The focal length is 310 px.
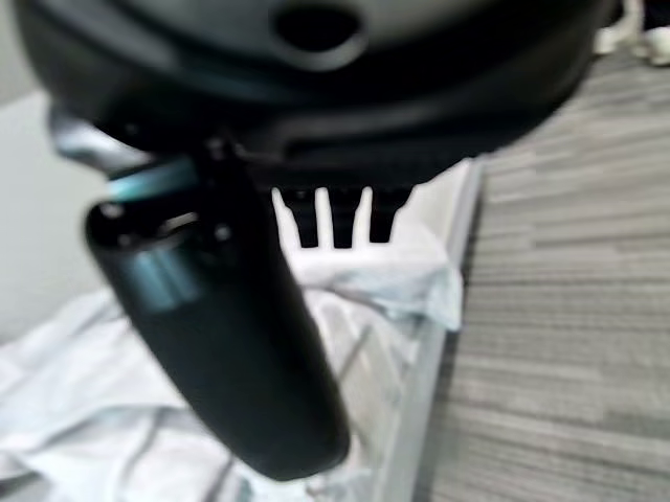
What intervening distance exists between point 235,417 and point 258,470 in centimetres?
2.6

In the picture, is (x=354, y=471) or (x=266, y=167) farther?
(x=354, y=471)

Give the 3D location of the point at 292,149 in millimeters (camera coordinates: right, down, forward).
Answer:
(-8, -20, 57)

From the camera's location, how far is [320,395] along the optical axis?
8.4cm

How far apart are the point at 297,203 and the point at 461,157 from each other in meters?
0.055

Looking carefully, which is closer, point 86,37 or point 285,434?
point 86,37

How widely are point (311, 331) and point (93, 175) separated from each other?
2.217ft

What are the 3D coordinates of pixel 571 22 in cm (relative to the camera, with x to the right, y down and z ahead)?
(3.4, -3.4, 4.4)

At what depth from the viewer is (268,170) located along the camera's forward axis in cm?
6.6

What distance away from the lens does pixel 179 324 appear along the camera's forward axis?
0.060 meters

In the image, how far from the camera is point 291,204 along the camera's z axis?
102 mm

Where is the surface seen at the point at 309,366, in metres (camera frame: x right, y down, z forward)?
(-0.006, 0.026, 0.079)

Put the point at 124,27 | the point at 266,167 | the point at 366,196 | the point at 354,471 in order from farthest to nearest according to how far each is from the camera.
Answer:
1. the point at 366,196
2. the point at 354,471
3. the point at 266,167
4. the point at 124,27

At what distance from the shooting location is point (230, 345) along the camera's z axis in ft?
0.212

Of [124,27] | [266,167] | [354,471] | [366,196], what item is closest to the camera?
[124,27]

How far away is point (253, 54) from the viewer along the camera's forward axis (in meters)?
0.043

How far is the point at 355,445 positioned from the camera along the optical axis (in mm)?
208

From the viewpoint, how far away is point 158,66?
4.3 centimetres

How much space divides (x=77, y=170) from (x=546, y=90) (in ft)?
2.353

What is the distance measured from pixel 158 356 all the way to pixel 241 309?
20 mm

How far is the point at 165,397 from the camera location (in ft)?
0.705

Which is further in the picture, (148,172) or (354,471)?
(354,471)

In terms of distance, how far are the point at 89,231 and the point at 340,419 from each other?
0.078 m
